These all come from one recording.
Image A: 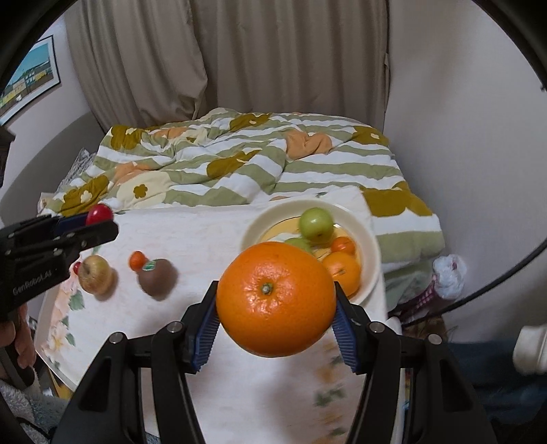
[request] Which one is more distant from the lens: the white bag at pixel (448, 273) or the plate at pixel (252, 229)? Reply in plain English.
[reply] The more distant is the white bag.
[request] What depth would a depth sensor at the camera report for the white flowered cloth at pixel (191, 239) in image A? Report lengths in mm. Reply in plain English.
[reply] I'd say 350 millimetres.
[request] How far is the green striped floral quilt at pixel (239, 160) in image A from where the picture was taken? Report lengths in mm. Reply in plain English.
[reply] Looks like 758 millimetres.
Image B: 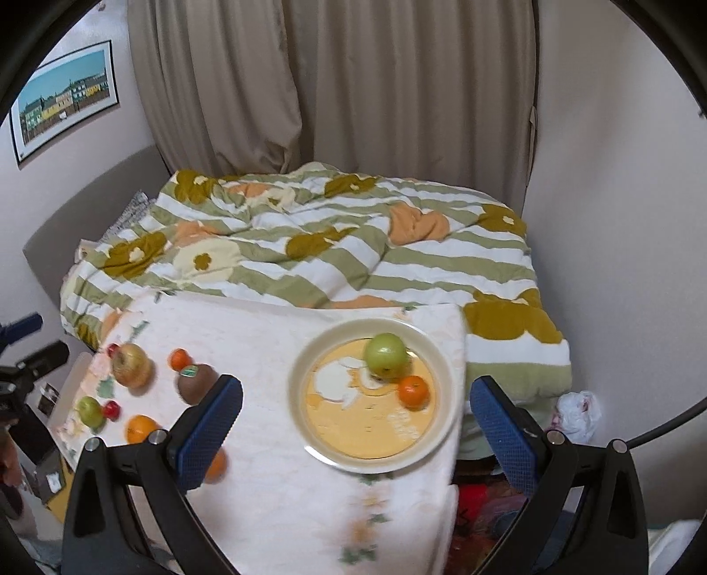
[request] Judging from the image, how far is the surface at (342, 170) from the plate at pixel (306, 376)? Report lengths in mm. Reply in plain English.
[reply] Roughly 1289 millimetres in a straight line.
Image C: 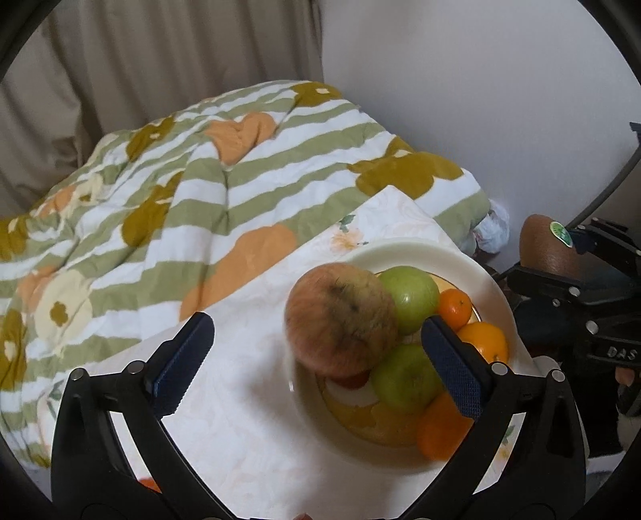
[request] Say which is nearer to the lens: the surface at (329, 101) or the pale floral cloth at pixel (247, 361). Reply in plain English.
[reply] That would be the pale floral cloth at pixel (247, 361).
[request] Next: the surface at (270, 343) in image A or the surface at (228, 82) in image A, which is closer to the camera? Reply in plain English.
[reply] The nearer one is the surface at (270, 343) in image A.
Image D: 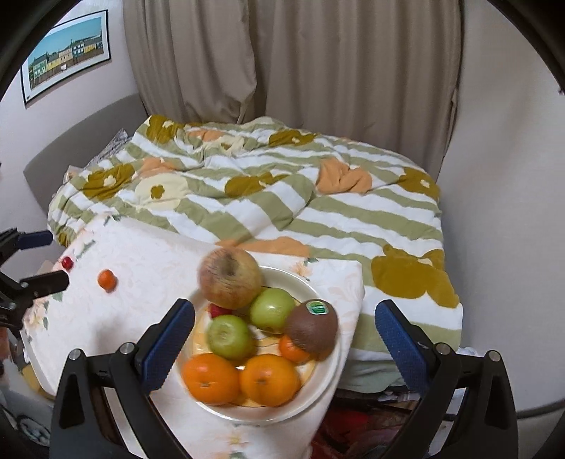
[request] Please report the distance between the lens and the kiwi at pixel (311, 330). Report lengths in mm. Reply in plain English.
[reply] Roughly 190 millimetres from the viewpoint.
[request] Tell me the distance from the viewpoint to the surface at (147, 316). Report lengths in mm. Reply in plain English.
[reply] Around 266 millimetres.
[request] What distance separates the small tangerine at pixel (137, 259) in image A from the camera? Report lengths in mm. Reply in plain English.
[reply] Approximately 296 millimetres.
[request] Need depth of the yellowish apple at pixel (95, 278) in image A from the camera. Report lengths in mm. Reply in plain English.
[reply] 251 millimetres or so.
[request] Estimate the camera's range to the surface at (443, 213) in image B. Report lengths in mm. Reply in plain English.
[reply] About 886 millimetres.
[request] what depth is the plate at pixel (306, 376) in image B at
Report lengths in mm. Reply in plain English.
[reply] Estimated at 330 millimetres.
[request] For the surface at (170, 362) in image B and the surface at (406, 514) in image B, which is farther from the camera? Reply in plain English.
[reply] I think the surface at (170, 362) in image B.
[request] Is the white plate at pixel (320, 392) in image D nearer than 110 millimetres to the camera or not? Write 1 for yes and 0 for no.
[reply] 0
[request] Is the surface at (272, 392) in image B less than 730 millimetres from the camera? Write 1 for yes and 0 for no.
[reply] 1
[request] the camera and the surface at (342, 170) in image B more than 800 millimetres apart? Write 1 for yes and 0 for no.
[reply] 1
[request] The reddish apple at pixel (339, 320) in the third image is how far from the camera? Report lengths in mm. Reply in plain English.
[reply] Looks like 120 millimetres.
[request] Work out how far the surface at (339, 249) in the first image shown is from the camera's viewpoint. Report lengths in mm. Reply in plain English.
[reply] About 279 millimetres from the camera.
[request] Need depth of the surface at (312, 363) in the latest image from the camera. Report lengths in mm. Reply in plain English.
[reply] That's 223 millimetres.
